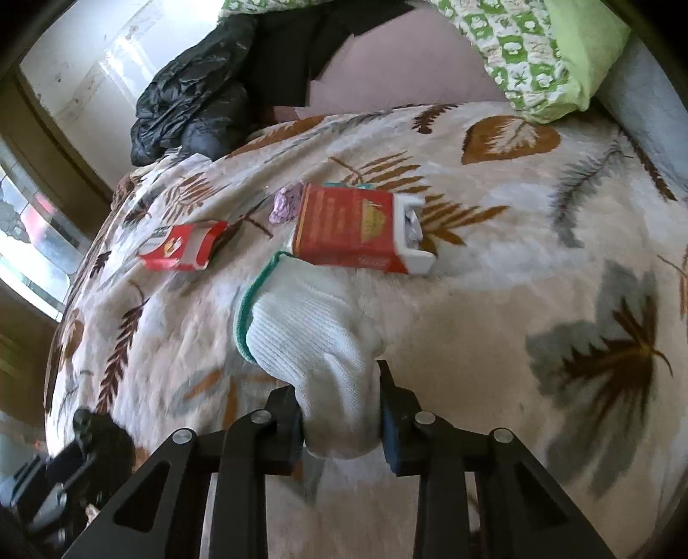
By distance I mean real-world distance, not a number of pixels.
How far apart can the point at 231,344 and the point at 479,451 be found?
175 millimetres

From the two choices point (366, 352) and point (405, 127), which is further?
point (405, 127)

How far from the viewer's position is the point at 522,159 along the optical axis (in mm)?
192

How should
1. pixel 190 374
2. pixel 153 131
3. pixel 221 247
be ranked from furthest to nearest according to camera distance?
pixel 153 131 > pixel 221 247 > pixel 190 374

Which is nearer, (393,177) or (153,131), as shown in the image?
(393,177)

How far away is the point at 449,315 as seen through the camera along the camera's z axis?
5.82 inches

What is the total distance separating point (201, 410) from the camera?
0.16m

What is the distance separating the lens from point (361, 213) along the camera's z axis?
0.541 feet

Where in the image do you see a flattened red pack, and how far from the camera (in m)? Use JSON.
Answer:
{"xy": [184, 249], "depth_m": 0.214}

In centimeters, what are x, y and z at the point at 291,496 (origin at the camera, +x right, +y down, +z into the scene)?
(-2.7, 11.4, 11.8)

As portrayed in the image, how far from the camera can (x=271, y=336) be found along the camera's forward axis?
97mm

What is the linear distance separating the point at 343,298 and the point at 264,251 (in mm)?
135

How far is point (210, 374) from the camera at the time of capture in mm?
177

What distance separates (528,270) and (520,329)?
0.04 meters

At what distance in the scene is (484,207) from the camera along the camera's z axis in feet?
0.58

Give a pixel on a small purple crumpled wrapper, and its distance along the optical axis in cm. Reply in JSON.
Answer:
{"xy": [284, 206], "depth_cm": 22.9}

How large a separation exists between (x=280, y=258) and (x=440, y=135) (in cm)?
24.5

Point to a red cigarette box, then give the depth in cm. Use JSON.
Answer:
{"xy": [348, 232], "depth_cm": 16.1}

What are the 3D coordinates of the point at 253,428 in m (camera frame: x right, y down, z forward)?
(-0.026, 0.040, 0.071)

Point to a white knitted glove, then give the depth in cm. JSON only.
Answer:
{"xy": [309, 327], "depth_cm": 9.9}

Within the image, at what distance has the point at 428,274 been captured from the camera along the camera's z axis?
6.52 inches
